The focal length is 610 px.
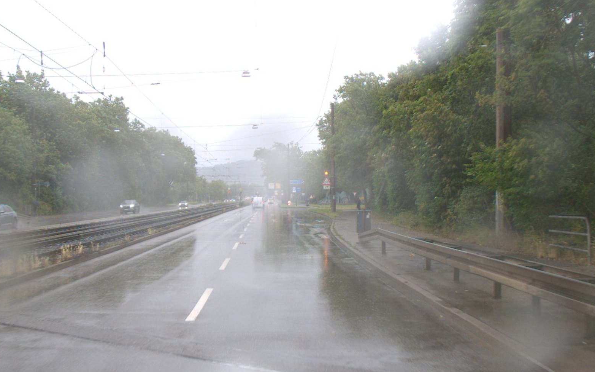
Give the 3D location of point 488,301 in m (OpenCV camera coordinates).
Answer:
(2.76, 1.59, 8.91)

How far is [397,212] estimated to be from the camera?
123ft

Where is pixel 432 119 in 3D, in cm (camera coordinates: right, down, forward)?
(513, -240, 2346)

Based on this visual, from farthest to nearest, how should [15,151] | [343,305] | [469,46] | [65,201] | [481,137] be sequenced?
[65,201]
[15,151]
[481,137]
[469,46]
[343,305]

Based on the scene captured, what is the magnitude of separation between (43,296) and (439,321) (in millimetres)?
6202

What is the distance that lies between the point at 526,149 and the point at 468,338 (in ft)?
36.2

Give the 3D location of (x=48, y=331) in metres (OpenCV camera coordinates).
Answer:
(-2.97, 1.66, 7.23)

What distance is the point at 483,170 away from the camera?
17786mm

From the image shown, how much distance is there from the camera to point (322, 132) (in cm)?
8012

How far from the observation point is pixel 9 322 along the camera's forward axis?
7516 mm

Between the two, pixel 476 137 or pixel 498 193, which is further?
pixel 476 137

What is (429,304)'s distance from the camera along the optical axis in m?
9.44

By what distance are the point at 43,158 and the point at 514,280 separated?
7210cm

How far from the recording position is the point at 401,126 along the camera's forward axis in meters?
31.8

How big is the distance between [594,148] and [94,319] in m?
15.3

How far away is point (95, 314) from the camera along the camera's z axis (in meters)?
8.22

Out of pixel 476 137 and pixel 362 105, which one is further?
pixel 362 105

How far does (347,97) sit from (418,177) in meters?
37.8

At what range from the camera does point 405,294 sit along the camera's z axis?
34.1 feet

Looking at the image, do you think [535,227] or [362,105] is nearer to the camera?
[535,227]

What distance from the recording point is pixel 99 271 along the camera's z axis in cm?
1290

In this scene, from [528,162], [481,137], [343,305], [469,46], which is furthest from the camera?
[481,137]

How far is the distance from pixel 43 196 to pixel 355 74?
127 feet
